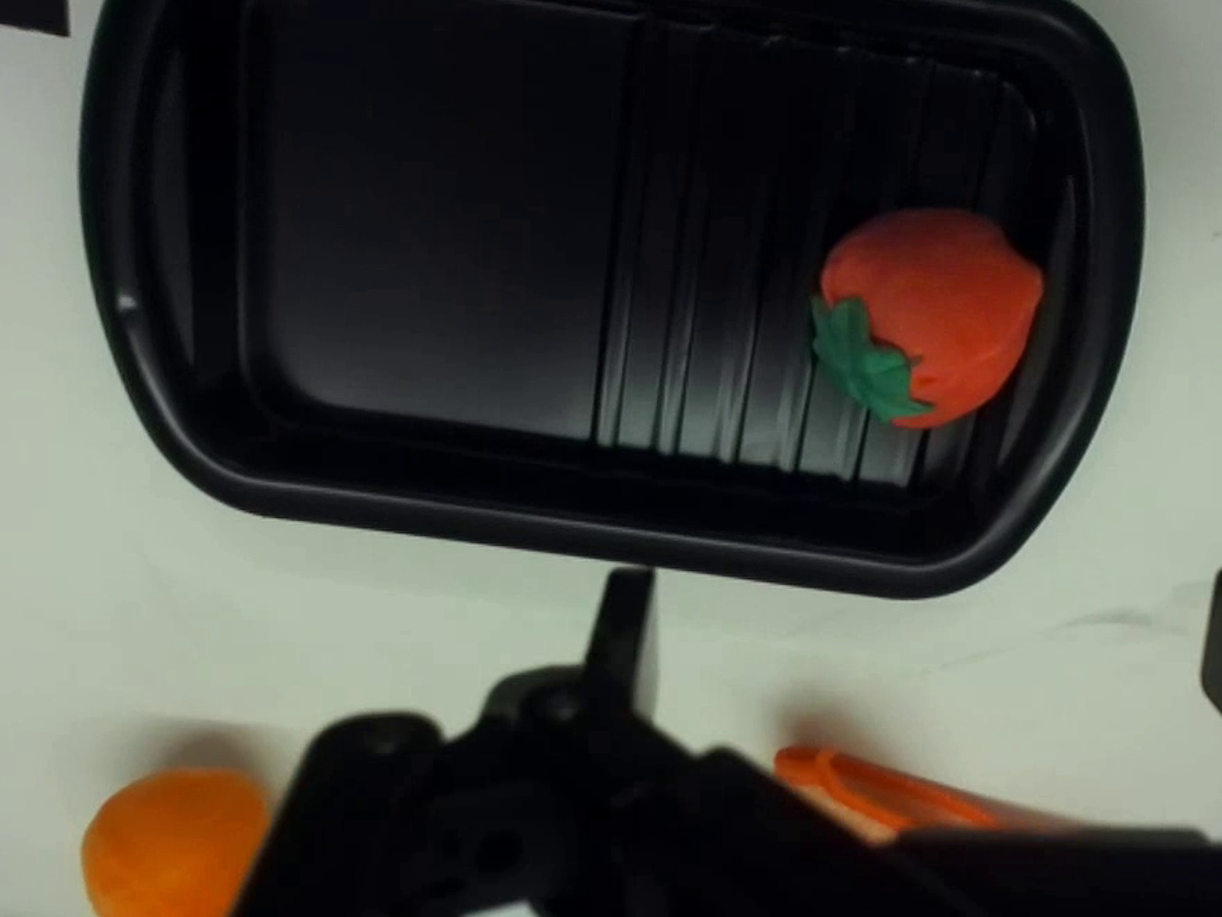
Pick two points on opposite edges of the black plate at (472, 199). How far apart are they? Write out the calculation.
Physical span ≈ 25.7 cm
Edge pixels: (89, 256), (1133, 294)
Span in the image = √((1133 - 89)² + (294 - 256)²) = 1045 px
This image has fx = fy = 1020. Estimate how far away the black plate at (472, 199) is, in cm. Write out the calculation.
Depth = focal length · physical span / span in the image = 1020 · 25.7 / 1045 = 25.1 cm
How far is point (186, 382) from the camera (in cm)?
27.1
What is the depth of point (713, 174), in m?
0.268
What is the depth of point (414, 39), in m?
0.260
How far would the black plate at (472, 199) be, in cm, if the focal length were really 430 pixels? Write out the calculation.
Depth = focal length · physical span / span in the image = 430 · 25.7 / 1045 = 10.6 cm
